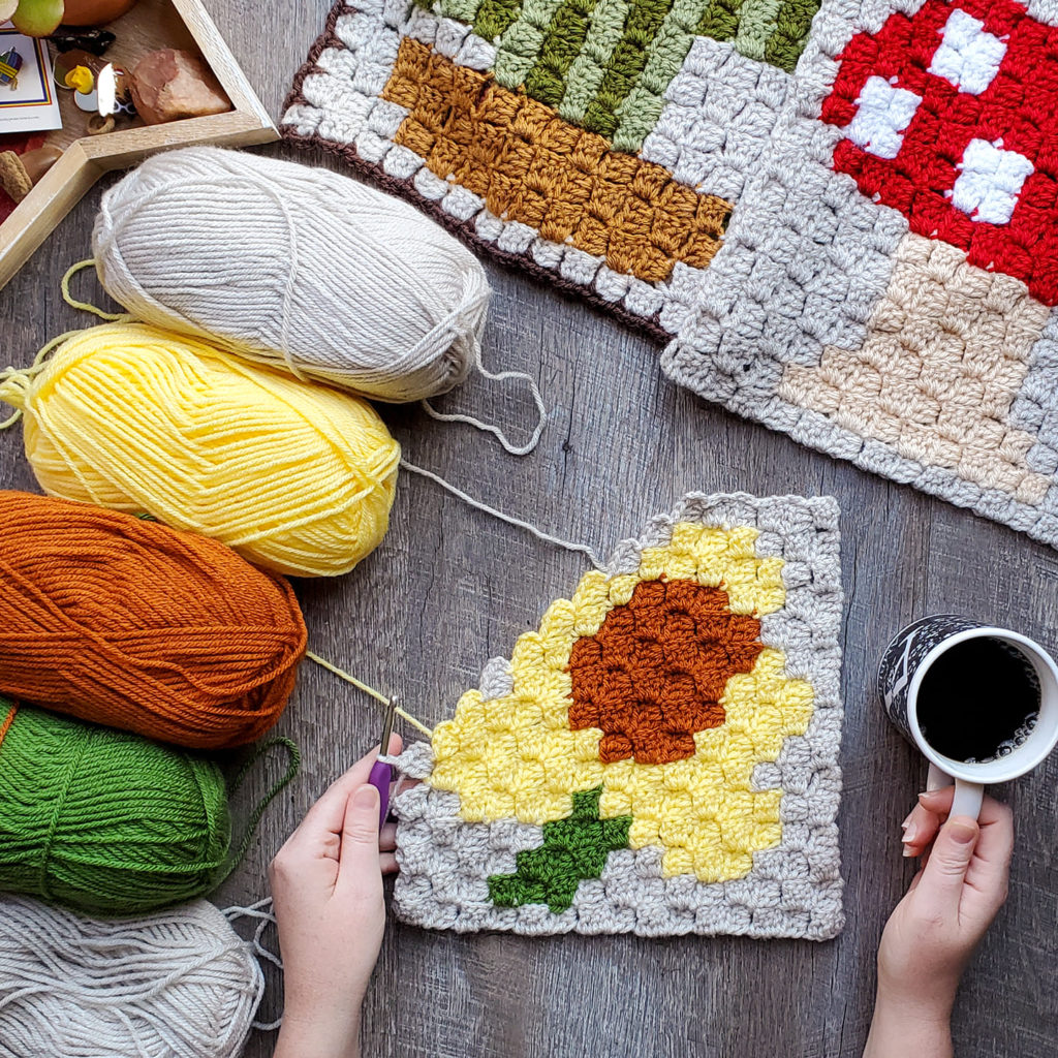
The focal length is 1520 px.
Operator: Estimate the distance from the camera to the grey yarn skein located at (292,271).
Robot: 90.7cm
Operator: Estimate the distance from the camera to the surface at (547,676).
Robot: 97.1cm
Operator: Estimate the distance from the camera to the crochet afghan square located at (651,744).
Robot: 96.7cm
